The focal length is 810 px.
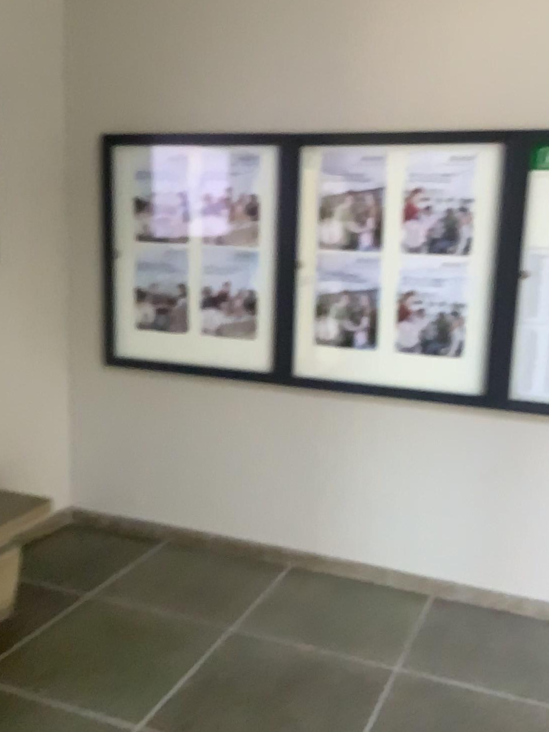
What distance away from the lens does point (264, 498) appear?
12.8 ft

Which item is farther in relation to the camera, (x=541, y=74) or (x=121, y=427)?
(x=121, y=427)

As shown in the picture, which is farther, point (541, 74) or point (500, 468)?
point (500, 468)

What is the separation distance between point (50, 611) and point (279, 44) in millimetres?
2581

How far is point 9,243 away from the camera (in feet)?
12.2

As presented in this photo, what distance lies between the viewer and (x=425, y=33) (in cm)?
325

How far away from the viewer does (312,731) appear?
8.59 ft

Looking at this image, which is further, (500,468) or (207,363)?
(207,363)

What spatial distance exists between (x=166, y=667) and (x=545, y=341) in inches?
76.4

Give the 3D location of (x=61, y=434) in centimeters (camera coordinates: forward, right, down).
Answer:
(428, -112, 36)

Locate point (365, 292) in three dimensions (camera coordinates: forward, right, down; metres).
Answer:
(3.55, 0.40, -0.32)

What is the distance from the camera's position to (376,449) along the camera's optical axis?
3.64 metres

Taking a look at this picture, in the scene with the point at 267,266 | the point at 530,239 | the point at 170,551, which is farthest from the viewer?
the point at 170,551

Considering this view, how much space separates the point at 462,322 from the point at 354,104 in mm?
1036

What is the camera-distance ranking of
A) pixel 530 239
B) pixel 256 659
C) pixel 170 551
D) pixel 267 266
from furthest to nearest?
pixel 170 551
pixel 267 266
pixel 530 239
pixel 256 659

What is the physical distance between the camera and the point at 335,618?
3337 millimetres

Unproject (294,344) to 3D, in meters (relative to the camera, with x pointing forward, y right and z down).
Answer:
(3.69, 0.09, -0.10)

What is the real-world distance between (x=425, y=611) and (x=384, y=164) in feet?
6.23

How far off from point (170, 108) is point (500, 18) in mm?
1518

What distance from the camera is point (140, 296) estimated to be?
13.1 ft

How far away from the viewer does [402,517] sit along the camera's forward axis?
11.9 ft

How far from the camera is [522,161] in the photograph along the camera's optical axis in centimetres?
319

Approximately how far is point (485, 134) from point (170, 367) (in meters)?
1.81
